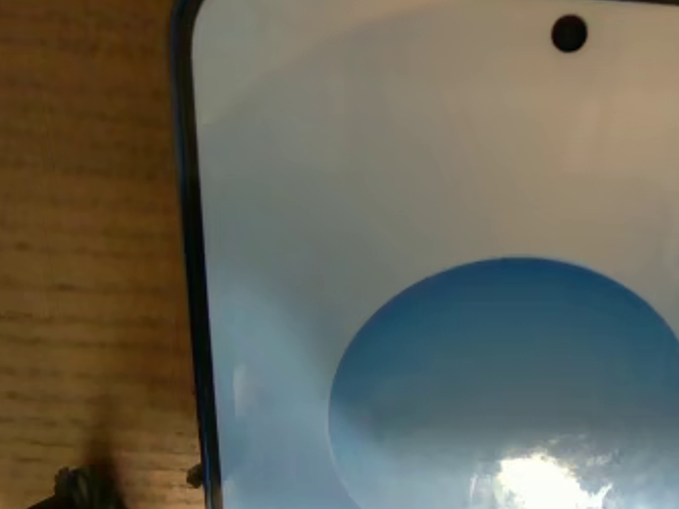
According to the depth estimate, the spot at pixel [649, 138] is 6.5 cm from the camera.
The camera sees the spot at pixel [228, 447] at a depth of 8.6 cm.
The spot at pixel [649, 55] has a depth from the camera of 6.2 cm.
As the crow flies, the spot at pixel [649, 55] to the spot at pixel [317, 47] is 3.3 cm.
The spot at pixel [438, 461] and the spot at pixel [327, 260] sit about 3.0 cm from each other.
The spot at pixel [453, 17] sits 6.4 cm from the camera.
